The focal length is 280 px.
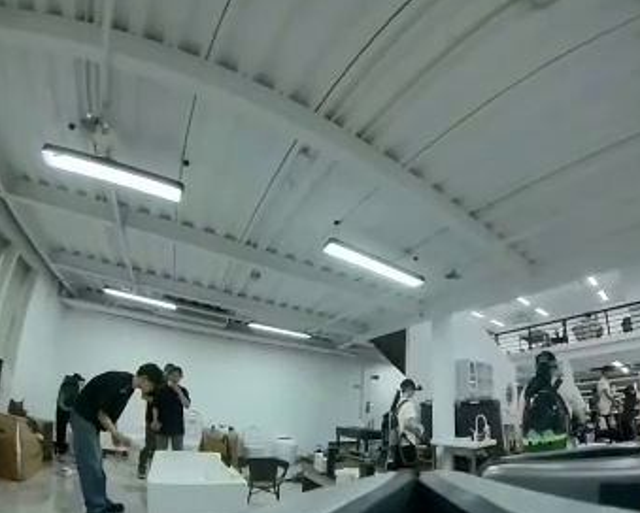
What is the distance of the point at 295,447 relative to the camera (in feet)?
15.66

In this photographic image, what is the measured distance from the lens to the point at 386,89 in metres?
1.64

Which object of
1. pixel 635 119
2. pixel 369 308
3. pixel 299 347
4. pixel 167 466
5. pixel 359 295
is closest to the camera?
pixel 635 119

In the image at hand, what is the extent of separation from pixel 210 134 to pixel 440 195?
5.878 ft

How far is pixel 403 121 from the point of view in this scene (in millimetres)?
1800

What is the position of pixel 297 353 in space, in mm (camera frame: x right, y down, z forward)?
(-498, 1844, 5440)

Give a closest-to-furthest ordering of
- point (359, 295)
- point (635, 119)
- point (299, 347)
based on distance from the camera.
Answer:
point (635, 119)
point (359, 295)
point (299, 347)

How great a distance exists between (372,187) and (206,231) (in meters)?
1.90

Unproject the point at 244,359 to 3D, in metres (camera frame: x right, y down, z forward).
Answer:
(-1.458, 1.814, 5.180)

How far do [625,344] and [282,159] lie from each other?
671.2 centimetres

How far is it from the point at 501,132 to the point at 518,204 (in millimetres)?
803

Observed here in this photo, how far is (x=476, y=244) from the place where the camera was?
2405mm

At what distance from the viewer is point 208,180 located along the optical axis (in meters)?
2.58

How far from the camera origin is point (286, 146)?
7.094 feet

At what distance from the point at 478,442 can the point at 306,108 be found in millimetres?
3613

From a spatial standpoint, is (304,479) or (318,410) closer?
(304,479)

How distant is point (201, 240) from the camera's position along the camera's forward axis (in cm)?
322.2

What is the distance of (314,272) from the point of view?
3.69 m

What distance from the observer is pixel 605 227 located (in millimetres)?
1945

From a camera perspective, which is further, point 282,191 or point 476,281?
point 476,281

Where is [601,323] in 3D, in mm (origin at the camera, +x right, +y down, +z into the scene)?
(5586, 1038, 3806)

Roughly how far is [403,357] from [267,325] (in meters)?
2.46
